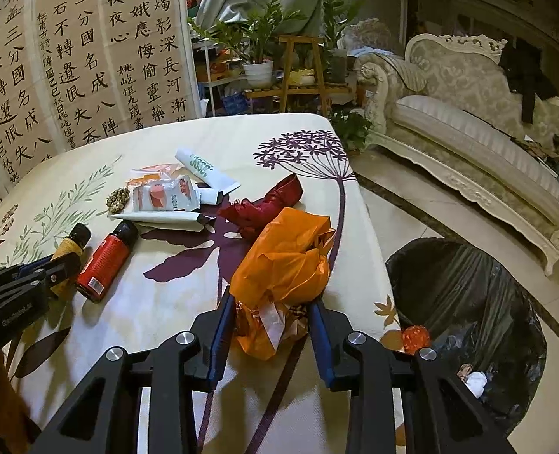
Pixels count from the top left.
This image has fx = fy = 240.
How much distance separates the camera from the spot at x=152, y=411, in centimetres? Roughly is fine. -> Approximately 4cm.
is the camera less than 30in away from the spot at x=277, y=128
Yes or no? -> Yes
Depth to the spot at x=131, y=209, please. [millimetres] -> Depth: 207mm.
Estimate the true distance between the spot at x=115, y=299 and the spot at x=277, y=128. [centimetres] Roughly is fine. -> It's about 29cm.
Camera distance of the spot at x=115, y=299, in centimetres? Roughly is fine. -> It's 14cm away.
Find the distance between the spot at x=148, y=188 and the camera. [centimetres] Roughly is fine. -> Somewhere near 19cm.
